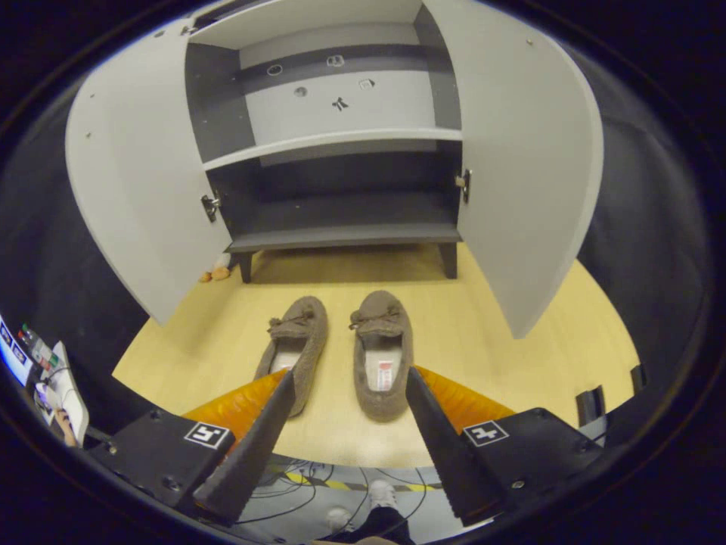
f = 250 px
Q1. Please report the distance between the lens and the grey shoe cabinet located at <344, 238>.
a. 1407 mm
b. 430 mm
c. 638 mm
d. 947 mm
A1. b. 430 mm

Q2. Please report the distance between the lens and point <381, 231>.
a. 100 mm
b. 927 mm
c. 210 mm
d. 442 mm
A2. d. 442 mm

Q3. Please report the distance between the lens and point <530, 272>.
a. 111 mm
b. 62 mm
c. 361 mm
d. 201 mm
A3. d. 201 mm

Q4. Please report the distance between the lens and the wooden platform located at <488, 341>.
a. 239 mm
b. 356 mm
c. 530 mm
d. 791 mm
A4. b. 356 mm

